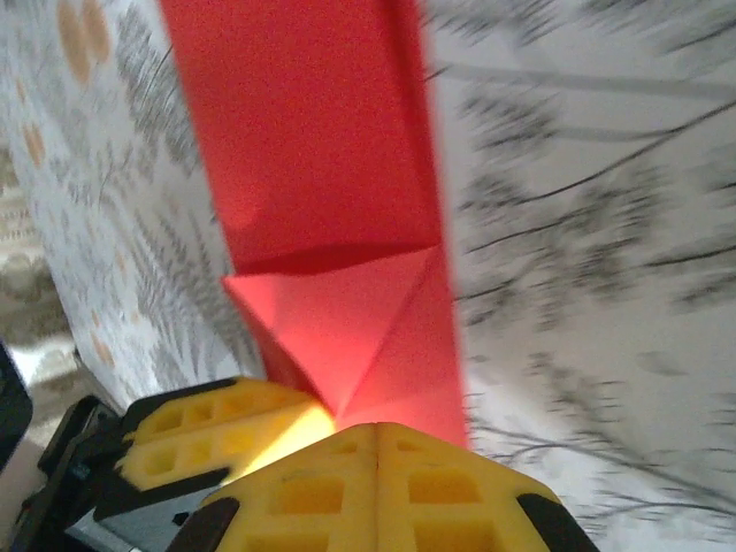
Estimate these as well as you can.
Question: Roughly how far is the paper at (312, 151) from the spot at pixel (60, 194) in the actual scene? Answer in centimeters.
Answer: Approx. 35.0 cm

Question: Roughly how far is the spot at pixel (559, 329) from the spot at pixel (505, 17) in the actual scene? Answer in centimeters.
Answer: Approx. 5.8 cm

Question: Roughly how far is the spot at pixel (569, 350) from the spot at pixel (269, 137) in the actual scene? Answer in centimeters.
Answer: Approx. 10.1 cm

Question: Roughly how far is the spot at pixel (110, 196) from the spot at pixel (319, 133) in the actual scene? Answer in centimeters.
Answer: Approx. 20.8 cm

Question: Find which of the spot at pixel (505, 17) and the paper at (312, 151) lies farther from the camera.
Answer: The paper at (312, 151)

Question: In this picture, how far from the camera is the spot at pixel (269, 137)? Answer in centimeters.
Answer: Approx. 13.5 cm

